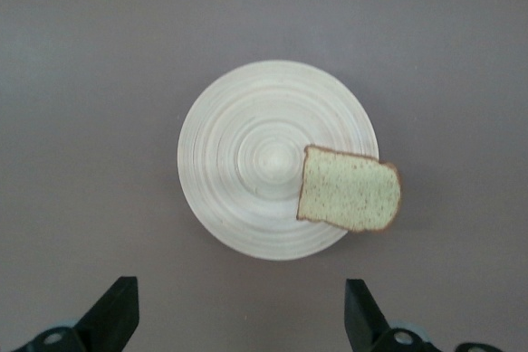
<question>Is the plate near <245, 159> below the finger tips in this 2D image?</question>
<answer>no</answer>
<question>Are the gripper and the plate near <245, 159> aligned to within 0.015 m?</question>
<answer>no</answer>
